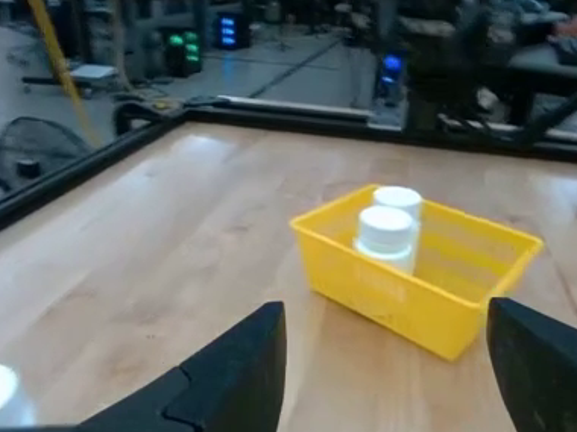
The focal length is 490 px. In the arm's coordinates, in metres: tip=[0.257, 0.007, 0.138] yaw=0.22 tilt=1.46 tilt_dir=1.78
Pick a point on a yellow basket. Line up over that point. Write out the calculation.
Yellow basket: pixel (474, 259)
Spot straight below the gripper: below the image
Error right in the image ≈ 0.105 m
Error up in the image ≈ 0.245 m
Image right, in the arm's axes = (cos(yaw), sin(yaw)) = (cos(0.22), sin(0.22)) = (0.976, 0.218)
Image up, in the arm's axes = (-sin(yaw), cos(yaw)) = (-0.218, 0.976)
Move = error right · image right + error up · image up = 0.105 · (0.976, 0.218) + 0.245 · (-0.218, 0.976) = (0.049, 0.262) m
Target = tip + move = (0.257, 0.007) + (0.049, 0.262) = (0.306, 0.269) m
Length of the move = √(0.049² + 0.262²) = 0.267 m
Already lined up (within 0.02 m)? 0.267 ≥ 0.02, so no
